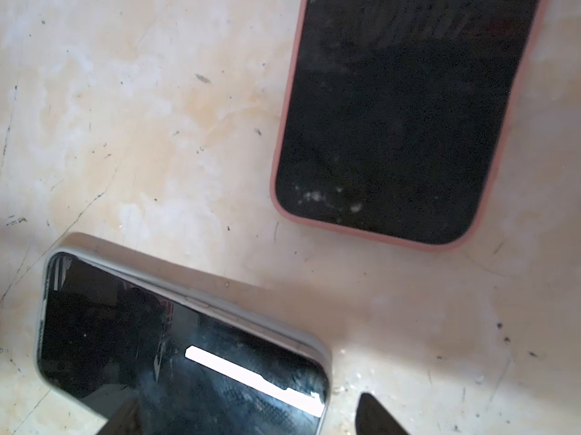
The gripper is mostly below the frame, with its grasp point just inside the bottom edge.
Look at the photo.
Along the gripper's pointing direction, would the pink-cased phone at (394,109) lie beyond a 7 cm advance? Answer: no
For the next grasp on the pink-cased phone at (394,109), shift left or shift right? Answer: Looks like right.
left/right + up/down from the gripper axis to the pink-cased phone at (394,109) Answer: Shift 5.2 cm to the right and 7.9 cm up.
